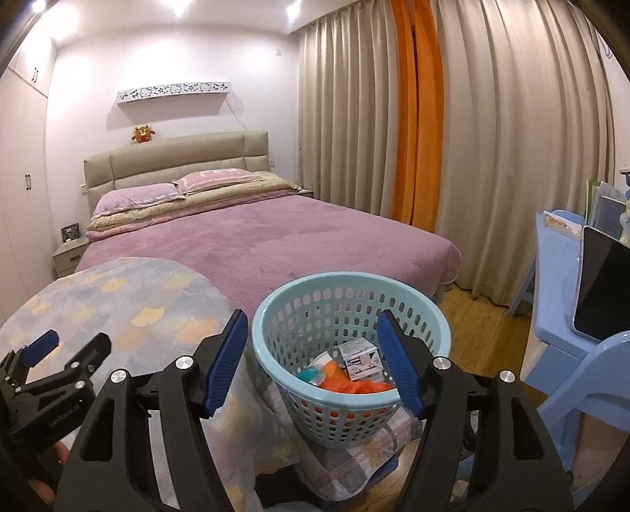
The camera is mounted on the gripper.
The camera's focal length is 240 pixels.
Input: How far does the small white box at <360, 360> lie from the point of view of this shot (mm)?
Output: 330 mm
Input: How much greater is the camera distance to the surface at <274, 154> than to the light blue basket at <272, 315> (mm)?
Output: 2238 mm
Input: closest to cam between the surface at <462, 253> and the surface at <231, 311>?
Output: The surface at <231, 311>
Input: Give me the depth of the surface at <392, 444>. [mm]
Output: 351 mm
